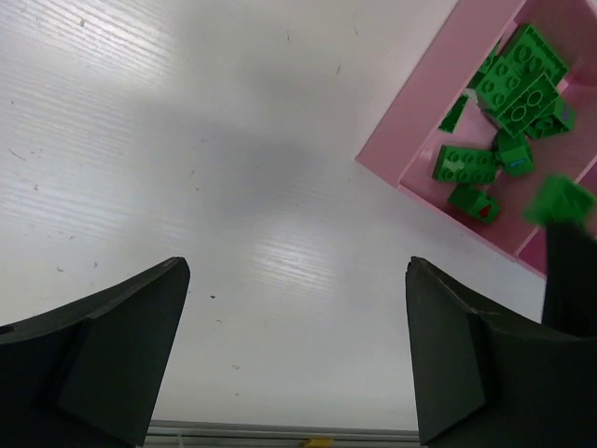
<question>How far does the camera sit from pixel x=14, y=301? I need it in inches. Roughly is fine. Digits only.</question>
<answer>11</answer>
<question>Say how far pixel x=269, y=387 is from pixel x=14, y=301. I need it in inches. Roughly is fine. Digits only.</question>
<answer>10</answer>
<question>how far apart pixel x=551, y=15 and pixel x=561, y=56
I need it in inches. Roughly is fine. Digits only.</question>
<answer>2</answer>
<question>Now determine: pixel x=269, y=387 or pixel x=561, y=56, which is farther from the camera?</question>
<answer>pixel x=269, y=387</answer>
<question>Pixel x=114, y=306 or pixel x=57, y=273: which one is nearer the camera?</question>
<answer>pixel x=114, y=306</answer>
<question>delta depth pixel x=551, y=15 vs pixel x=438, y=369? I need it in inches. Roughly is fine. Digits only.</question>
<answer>7</answer>
